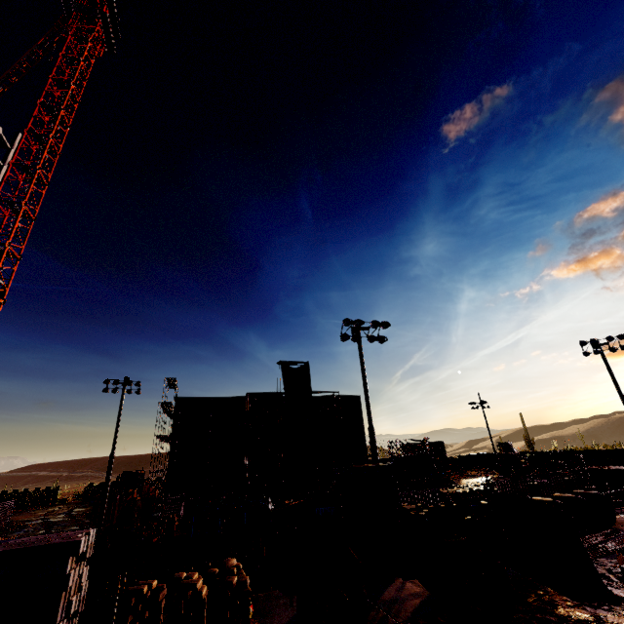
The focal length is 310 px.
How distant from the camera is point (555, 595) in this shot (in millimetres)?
10016

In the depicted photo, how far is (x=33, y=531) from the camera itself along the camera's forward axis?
28.4 metres

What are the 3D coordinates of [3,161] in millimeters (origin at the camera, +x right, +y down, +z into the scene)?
(-51462, -25121, 52031)

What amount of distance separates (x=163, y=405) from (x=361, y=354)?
1386 inches

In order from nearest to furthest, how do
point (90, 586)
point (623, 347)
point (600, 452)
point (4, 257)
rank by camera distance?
point (90, 586) < point (623, 347) < point (4, 257) < point (600, 452)

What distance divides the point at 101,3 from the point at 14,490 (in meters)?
76.1

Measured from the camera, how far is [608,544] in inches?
548

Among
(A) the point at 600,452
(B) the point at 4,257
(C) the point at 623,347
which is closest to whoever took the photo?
(C) the point at 623,347

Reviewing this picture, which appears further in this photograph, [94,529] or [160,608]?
[94,529]

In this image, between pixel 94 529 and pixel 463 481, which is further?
pixel 463 481

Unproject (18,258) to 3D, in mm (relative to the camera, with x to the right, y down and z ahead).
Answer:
(-29694, -5368, 31516)

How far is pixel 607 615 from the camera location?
28.7 feet

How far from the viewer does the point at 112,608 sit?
18.8 metres

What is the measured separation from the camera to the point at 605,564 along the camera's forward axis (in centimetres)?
1240

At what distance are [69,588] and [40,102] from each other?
50.2 metres

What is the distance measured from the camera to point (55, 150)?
3747 cm

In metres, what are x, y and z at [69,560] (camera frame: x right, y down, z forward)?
(-6.73, 6.89, 8.66)

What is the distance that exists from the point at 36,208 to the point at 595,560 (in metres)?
51.5

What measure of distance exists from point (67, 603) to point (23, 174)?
43952 millimetres

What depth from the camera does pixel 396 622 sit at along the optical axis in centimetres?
935

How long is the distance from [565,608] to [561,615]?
0.71m

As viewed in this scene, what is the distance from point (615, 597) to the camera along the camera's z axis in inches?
335
